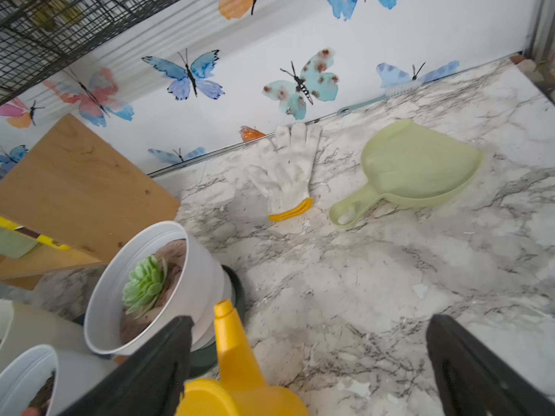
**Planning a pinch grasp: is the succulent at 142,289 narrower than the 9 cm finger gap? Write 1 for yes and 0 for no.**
1

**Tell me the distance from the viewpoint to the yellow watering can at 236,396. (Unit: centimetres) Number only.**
17.3

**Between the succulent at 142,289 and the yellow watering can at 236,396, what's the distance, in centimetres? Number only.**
15.0

